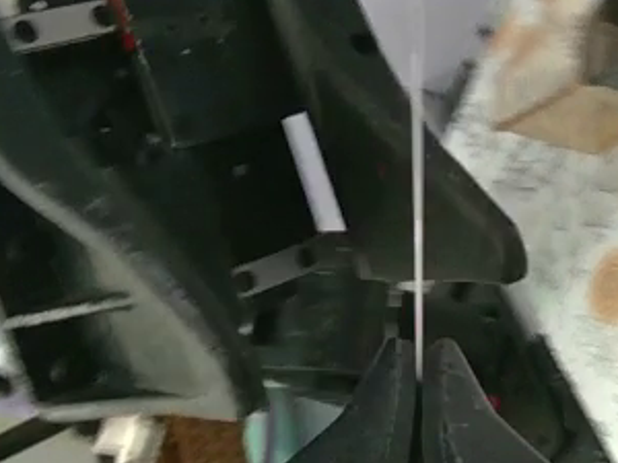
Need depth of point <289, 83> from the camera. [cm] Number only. 25.1
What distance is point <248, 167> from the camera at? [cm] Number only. 25.8
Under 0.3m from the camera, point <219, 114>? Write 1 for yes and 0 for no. 1
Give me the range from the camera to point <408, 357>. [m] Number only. 0.130
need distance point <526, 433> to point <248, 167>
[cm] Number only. 27.2
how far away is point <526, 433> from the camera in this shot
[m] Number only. 0.461
